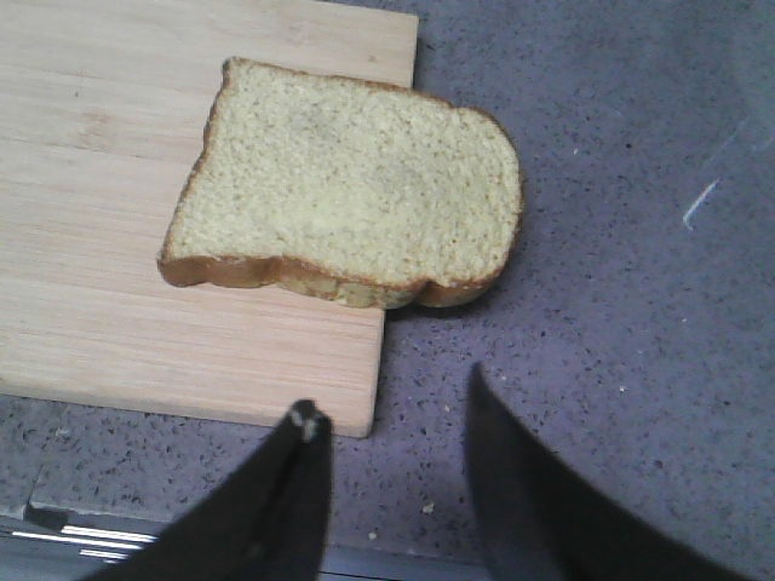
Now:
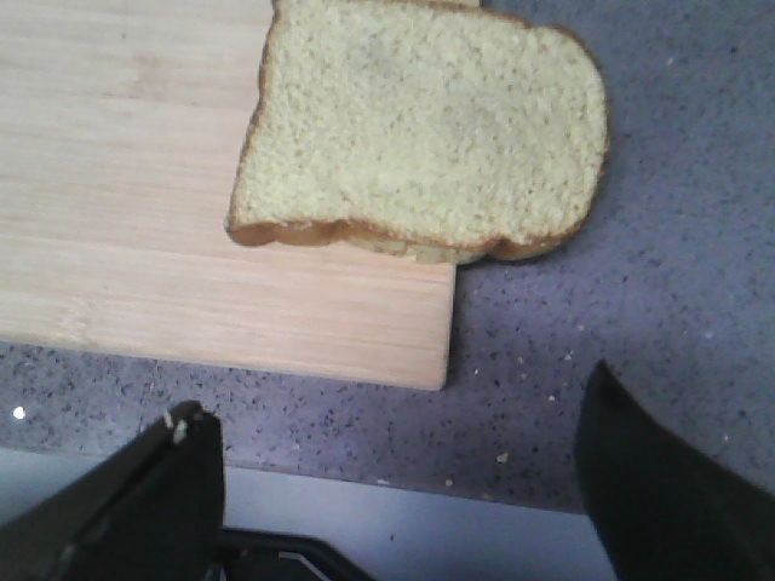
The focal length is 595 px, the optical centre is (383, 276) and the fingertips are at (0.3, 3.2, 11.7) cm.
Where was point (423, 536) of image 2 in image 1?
out of view
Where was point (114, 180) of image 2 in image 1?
[47, 220]
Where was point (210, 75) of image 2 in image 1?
[156, 133]
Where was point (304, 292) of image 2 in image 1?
[232, 331]
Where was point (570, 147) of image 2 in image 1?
[489, 206]
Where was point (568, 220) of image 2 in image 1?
[488, 268]
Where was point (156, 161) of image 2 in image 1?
[94, 204]
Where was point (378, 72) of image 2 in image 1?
[317, 133]
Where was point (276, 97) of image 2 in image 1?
[220, 149]
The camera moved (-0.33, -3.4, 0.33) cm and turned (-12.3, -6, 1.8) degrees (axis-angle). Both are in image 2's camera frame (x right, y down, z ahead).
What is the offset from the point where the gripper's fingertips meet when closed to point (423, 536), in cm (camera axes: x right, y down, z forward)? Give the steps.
Match in image 1: out of view, so can't triangulate
Estimated depth ≈ 22.1 cm
Right of the camera = (x − centre x) × depth ÷ focal length = (423 − 383) × 22.1 ÷ 595 = 1.5 cm
Down from the camera = (y − centre y) × depth ÷ focal length = (536 − 276) × 22.1 ÷ 595 = 9.7 cm
Offset = (right, down, depth) − fingertips = (1.5, 9.7, 22.1) − (0.3, 3.2, 11.7) = (1.2, 6.5, 10.4) cm
Between the fingers? no
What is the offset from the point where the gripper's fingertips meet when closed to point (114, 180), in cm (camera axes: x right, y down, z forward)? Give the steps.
Match in image 1: (47, 220)
Lens distortion: small
Without the rotation = (47, 220) rotated by (12.3, 6, -1.8) degrees = (110, 103)
Shift in y = 103 − 180 = -77 px
Pixels from centre = 103 − 276 = -173 px
Depth = (focal length × move down − pixels from centre × move ahead) ÷ shift = (595 × (-3.4) − (-173) × 0.33) ÷ (-77) = (-2023 − (-57.09)) ÷ (-77) = -1965.91 ÷ (-77) = 25.5 cm
Right of the camera = (x − centre x) × depth ÷ focal length = (114 − 383) × 25.5 ÷ 595 = -11.5 cm
Down from the camera = (y − centre y) × depth ÷ focal length = (180 − 276) × 25.5 ÷ 595 = -4.1 cm
Offset = (right, down, depth) − fingertips = (-11.5, -4.1, 25.5) − (0.3, 3.2, 11.7) = (-11.8, -7.3, 13.8) cm
Between the fingers? no
